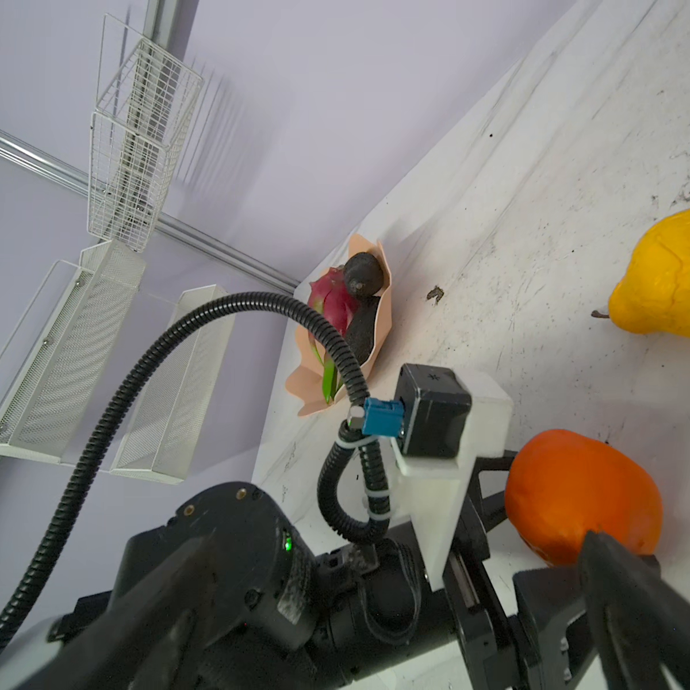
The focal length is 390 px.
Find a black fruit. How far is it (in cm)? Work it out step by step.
Location: (364, 276)
Edges: (356, 253), (370, 296)
Apparent size = √((370 - 356)² + (296 - 253)²) = 45 px
Real size ≈ 5.8 cm
Distance from the camera = focal length · real size / apparent size = 390 · 5.8 / 45 = 50.3 cm
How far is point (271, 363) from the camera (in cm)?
91.4
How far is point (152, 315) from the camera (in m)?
0.76
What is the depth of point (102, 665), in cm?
6.3
